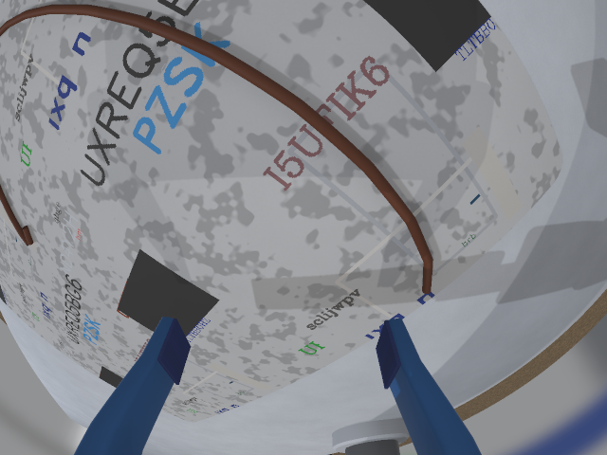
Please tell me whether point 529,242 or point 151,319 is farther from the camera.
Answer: Point 151,319
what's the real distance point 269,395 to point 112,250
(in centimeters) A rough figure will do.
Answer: 16 centimeters
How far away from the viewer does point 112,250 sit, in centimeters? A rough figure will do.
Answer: 10 centimeters
